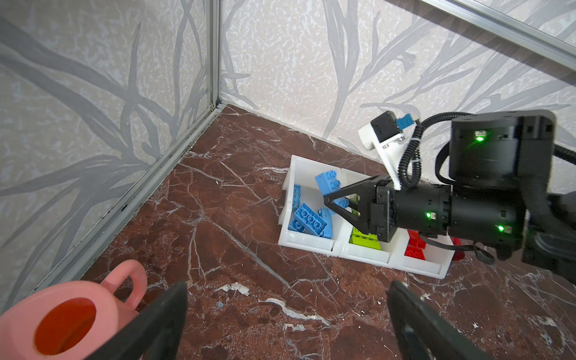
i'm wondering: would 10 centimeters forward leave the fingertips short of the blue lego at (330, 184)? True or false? true
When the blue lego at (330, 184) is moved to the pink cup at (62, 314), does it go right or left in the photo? left
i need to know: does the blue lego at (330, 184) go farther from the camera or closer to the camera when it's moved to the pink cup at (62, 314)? closer
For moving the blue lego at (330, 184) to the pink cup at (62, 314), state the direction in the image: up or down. down
